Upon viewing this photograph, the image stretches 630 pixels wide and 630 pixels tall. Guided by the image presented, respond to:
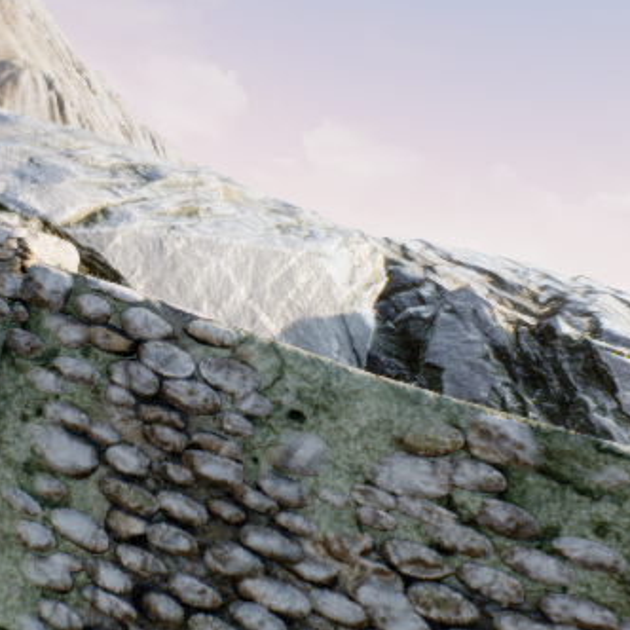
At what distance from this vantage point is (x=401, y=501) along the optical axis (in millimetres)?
3772

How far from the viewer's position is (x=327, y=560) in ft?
12.4

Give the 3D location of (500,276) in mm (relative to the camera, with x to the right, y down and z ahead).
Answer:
(3932, -909, 14310)

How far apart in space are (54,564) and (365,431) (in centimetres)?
225

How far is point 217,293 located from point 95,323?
2.58 m

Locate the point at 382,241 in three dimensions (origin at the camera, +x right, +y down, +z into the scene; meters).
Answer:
(1.38, -1.66, 13.86)

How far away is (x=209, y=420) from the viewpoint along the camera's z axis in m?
3.89

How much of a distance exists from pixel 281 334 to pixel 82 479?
3.33m

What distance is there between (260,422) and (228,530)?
70 centimetres

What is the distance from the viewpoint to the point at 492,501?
12.3 ft

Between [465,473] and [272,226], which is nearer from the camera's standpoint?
[465,473]

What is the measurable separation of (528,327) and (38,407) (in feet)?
18.0

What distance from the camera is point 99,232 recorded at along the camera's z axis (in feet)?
19.1

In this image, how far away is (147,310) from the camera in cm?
397

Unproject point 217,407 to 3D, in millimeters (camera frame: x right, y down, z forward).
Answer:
(-652, 585, 3890)

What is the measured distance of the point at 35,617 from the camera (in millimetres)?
3899

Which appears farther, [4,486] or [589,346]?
[589,346]

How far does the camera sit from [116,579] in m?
3.87

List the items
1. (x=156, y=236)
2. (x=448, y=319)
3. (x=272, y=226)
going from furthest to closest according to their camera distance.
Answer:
1. (x=272, y=226)
2. (x=448, y=319)
3. (x=156, y=236)

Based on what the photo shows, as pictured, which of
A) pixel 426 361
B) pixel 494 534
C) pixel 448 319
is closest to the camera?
pixel 494 534

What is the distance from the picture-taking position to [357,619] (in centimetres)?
375

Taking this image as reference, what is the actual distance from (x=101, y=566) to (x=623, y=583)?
3.02 m

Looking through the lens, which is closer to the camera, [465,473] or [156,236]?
[465,473]
